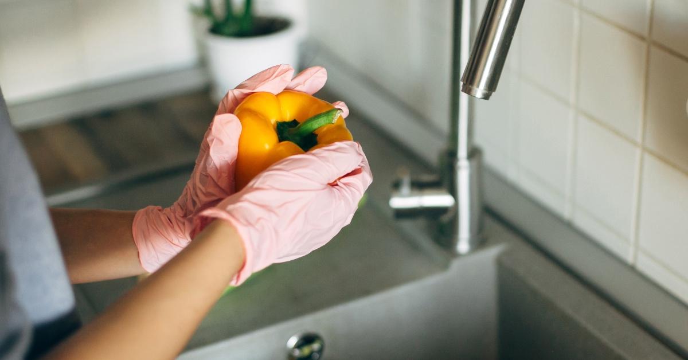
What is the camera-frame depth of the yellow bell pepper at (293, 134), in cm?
72.2
